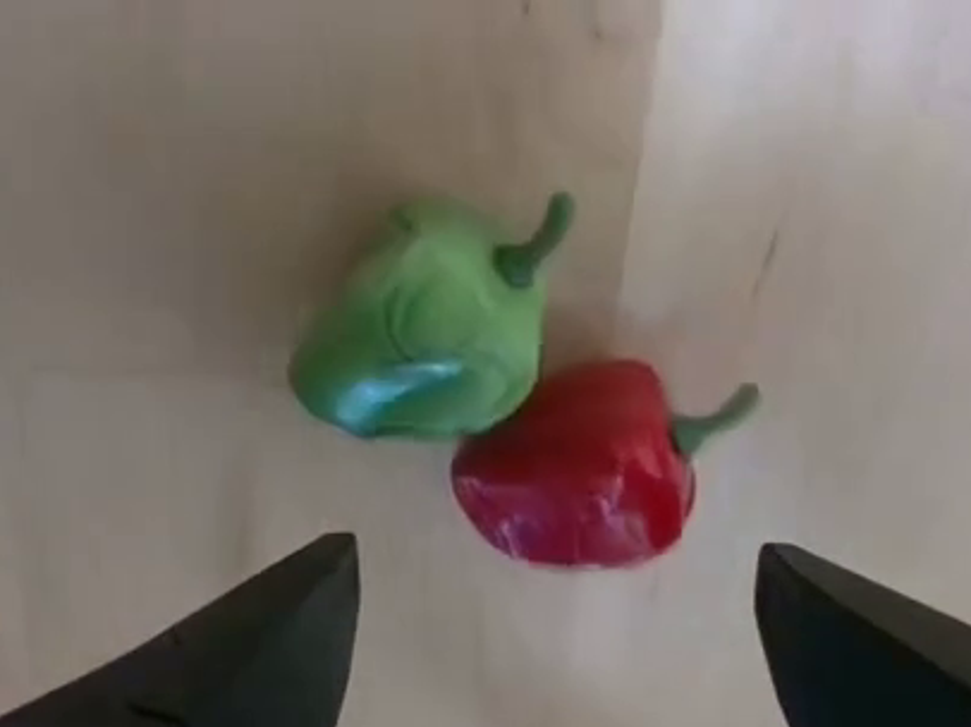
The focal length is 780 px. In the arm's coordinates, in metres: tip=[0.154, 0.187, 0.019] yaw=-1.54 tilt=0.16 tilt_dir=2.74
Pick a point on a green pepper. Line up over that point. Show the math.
Green pepper: pixel (422, 324)
Going straight down, the gripper lands at: (568, 542)
Error right in the image ≈ -0.020 m
Error up in the image ≈ 0.034 m
Image right, in the arm's axes = (cos(yaw), sin(yaw)) = (cos(-1.54), sin(-1.54)) = (0.031, -1.000)
Image up, in the arm's axes = (-sin(yaw), cos(yaw)) = (1.000, 0.031)
Move = error right · image right + error up · image up = -0.020 · (0.031, -1.000) + 0.034 · (1.000, 0.031) = (0.033, 0.021) m
Goal = tip + move = (0.154, 0.187) + (0.033, 0.021) = (0.187, 0.208) m
Distance to move = √(0.033² + 0.021²) = 0.039 m
Already lined up (within 0.02 m)? 0.039 ≥ 0.02, so no
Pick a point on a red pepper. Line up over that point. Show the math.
Red pepper: pixel (584, 467)
Going straight down, the gripper lands at: (568, 542)
Error right in the image ≈ 0.001 m
Error up in the image ≈ 0.012 m
Image right, in the arm's axes = (cos(yaw), sin(yaw)) = (cos(-1.54), sin(-1.54)) = (0.031, -1.000)
Image up, in the arm's axes = (-sin(yaw), cos(yaw)) = (1.000, 0.031)
Move = error right · image right + error up · image up = 0.001 · (0.031, -1.000) + 0.012 · (1.000, 0.031) = (0.012, -0.001) m
Goal = tip + move = (0.154, 0.187) + (0.012, -0.001) = (0.166, 0.186) m
Distance to move = √(0.012² + (-0.001)²) = 0.012 m
Already lined up (within 0.02 m)? 0.012 < 0.02, so yes
